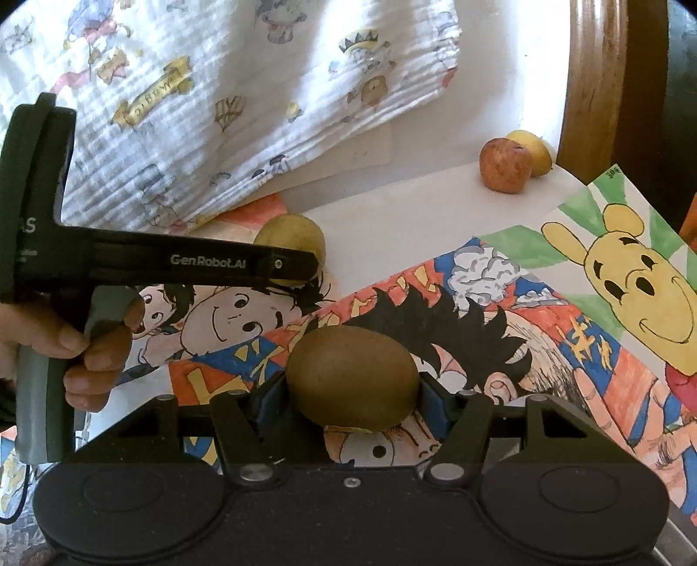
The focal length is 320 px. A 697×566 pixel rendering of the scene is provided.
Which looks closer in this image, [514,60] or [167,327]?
[167,327]

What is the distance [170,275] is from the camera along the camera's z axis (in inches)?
4.42

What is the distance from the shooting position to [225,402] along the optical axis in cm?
8.6

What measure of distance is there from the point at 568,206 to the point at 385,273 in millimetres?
230

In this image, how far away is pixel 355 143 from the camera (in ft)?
0.988

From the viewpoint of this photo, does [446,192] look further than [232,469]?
Yes

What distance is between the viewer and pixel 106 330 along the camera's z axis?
0.134 m

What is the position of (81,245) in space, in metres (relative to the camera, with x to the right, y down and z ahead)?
(-0.106, -0.022, 0.094)

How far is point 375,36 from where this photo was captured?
205mm

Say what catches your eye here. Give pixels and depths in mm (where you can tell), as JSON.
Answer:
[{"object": "printed cloth", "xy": [262, 87], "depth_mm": 216}, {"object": "yellow fruit", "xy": [534, 150], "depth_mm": 312}, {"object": "red apple", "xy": [505, 171], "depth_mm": 301}, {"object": "wooden post", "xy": [597, 79]}]

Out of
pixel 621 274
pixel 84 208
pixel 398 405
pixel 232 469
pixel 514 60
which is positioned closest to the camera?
pixel 232 469

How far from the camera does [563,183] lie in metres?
0.324

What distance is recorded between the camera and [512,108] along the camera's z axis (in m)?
0.341

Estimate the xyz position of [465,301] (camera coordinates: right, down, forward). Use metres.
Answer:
(0.081, 0.001, 0.224)

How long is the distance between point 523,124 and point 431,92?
189mm

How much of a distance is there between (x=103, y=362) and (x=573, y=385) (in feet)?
0.870

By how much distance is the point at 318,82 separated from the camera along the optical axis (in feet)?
0.742

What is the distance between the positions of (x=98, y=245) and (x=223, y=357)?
0.414ft
